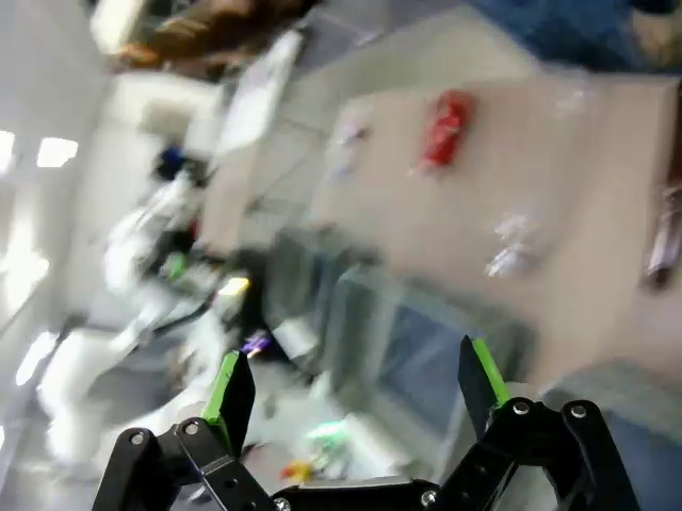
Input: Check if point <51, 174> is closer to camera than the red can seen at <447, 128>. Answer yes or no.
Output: No.
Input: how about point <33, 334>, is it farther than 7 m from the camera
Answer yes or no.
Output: No.
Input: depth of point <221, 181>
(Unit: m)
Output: 2.36
